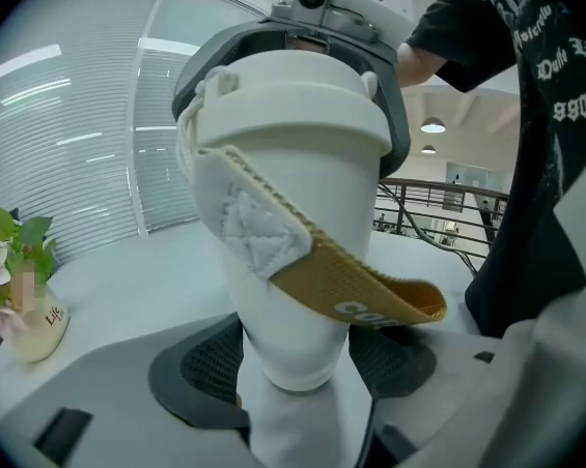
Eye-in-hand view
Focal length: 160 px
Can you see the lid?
yes
